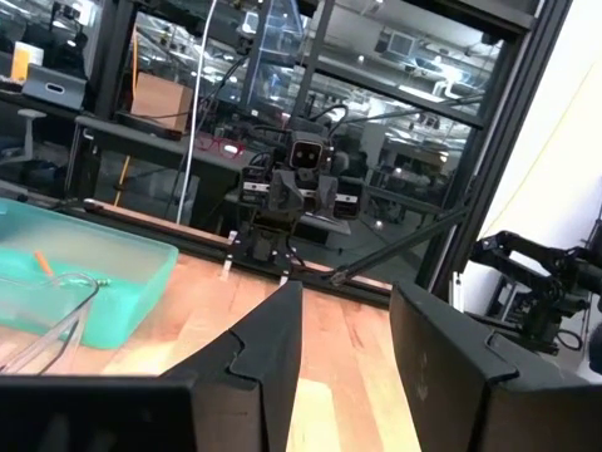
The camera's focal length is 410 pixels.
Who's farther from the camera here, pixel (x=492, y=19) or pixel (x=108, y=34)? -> pixel (x=492, y=19)
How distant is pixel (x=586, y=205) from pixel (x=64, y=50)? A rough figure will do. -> around 362 cm
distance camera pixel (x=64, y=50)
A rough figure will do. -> around 237 cm
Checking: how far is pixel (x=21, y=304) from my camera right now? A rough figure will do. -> around 39 cm
